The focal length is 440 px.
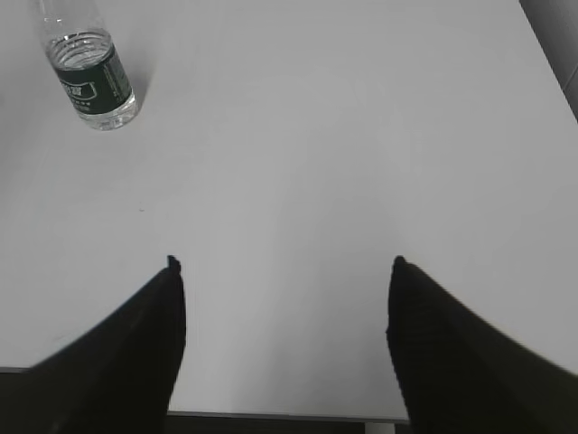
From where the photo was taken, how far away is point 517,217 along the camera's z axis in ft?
1.294

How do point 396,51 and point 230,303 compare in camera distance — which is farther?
point 396,51

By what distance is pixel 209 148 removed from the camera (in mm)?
444

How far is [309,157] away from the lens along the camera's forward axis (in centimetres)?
43.6

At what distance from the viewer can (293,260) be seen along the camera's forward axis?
36.8cm

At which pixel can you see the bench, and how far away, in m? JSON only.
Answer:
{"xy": [316, 136], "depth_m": 0.453}

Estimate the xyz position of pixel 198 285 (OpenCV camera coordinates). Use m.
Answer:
(-0.074, 0.068, 0.355)

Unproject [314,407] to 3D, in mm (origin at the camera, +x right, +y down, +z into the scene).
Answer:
(16, 140, 303)

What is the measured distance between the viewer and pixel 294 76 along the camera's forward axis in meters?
0.510

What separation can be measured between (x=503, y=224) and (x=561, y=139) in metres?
0.134

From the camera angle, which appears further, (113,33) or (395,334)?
(113,33)

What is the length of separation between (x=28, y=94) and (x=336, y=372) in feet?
1.432

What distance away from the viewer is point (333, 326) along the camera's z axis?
1.100ft

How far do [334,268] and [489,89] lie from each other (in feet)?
0.950

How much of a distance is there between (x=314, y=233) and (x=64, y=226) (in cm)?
21.8

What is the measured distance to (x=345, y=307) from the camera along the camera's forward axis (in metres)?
0.344

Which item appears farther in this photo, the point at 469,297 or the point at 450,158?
the point at 450,158

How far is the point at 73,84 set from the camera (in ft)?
1.334
